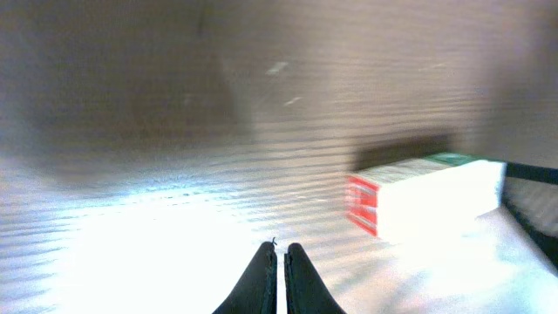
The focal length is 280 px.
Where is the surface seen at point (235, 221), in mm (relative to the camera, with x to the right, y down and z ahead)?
(-24, 34, 149)

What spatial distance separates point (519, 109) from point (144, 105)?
29.2 cm

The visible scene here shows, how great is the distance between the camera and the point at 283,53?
0.143 m

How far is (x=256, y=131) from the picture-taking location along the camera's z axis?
144mm

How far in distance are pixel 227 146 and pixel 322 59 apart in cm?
6.9

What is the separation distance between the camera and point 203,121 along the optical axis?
13.3cm

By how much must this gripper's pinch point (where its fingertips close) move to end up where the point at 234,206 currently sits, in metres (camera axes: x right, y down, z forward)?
(-0.023, -0.008, 0.052)

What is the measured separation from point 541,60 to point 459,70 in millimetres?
108

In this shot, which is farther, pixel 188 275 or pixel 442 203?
pixel 442 203

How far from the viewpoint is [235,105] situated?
0.137 metres

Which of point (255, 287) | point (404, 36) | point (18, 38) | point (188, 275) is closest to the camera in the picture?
point (255, 287)

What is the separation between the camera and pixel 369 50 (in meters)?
0.164

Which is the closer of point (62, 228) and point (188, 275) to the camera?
point (62, 228)

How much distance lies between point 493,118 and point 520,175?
0.061 meters

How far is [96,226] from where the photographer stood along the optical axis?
12.2cm

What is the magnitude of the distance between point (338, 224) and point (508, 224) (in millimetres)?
208

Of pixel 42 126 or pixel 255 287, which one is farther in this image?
pixel 42 126

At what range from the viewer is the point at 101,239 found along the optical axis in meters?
0.124

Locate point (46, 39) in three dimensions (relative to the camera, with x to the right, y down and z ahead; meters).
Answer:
(-0.086, -0.043, 0.103)

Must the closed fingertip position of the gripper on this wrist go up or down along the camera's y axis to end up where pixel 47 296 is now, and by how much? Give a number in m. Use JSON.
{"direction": "down", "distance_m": 0.025}

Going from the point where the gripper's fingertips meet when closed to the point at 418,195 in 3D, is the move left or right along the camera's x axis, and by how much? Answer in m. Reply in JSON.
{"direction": "right", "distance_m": 0.081}

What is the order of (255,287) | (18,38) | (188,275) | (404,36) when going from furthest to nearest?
1. (404,36)
2. (188,275)
3. (18,38)
4. (255,287)

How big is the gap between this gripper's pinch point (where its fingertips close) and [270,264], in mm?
20

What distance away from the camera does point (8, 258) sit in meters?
0.111

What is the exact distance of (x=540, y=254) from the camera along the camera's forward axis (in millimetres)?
169

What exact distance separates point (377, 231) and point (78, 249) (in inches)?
5.84

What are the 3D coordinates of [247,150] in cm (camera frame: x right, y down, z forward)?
(-1.7, -0.4, 14.4)
